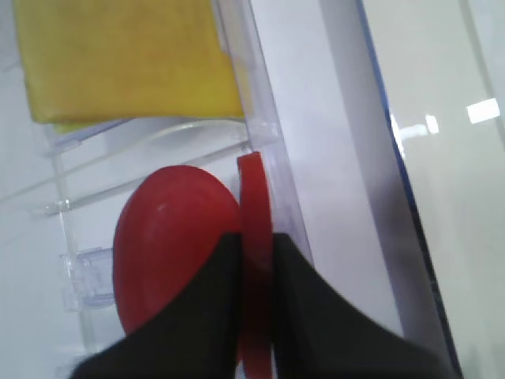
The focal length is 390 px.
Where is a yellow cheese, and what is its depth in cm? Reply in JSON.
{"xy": [119, 55], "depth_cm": 15.2}
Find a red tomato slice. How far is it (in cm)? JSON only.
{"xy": [254, 190], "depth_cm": 10.8}
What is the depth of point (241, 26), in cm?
18.8
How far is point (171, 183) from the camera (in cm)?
15.3
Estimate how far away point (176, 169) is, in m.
0.159
